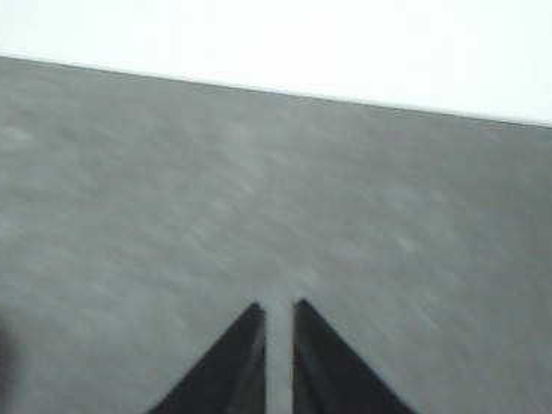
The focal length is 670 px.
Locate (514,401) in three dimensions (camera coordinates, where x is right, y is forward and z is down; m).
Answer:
(0.136, 0.391, 0.110)

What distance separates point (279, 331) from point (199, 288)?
0.229 feet

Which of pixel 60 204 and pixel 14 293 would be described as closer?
pixel 14 293

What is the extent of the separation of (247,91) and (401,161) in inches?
8.90

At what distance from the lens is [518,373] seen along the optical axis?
1.341 ft

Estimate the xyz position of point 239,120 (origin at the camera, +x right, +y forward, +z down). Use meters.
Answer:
(-0.039, 0.706, -0.092)

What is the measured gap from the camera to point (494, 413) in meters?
0.383

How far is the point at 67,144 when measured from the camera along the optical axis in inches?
25.64

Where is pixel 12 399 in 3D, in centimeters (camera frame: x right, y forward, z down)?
(-14.7, 38.3, 10.7)

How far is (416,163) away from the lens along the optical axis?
0.631 meters

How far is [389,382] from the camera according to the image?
40.1 centimetres

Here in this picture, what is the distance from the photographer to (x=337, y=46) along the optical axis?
727 millimetres

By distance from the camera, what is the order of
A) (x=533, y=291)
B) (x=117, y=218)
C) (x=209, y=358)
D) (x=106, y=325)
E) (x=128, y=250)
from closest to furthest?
1. (x=209, y=358)
2. (x=106, y=325)
3. (x=533, y=291)
4. (x=128, y=250)
5. (x=117, y=218)

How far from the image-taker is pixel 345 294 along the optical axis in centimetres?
46.7

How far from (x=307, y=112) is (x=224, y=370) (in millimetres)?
646

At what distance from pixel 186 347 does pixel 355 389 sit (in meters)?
0.343

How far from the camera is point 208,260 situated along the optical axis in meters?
0.497

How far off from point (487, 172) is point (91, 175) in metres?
0.362

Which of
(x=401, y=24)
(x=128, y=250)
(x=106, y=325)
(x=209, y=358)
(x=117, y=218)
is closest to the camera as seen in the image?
(x=209, y=358)

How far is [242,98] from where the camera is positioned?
2.485 feet

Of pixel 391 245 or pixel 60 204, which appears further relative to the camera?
pixel 60 204

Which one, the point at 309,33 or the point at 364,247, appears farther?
the point at 309,33

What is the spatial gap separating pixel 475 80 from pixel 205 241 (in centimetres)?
36.3
